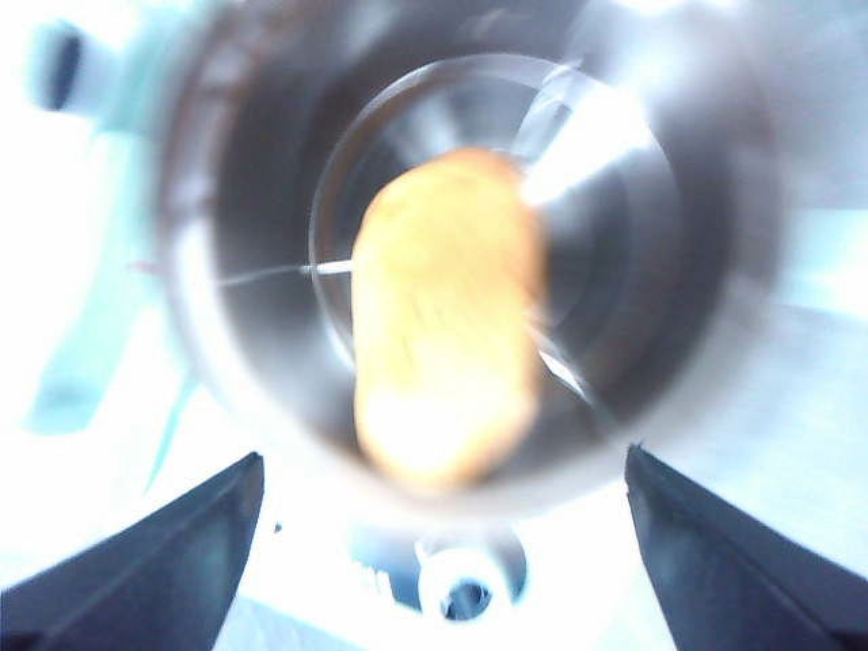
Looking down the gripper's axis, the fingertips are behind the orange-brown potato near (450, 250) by 6.0 cm.
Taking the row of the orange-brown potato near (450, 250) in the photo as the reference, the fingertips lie below it.
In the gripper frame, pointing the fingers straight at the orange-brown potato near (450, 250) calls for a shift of 0.1 cm to the right and 3.0 cm up.
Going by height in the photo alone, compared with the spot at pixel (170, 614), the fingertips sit higher.
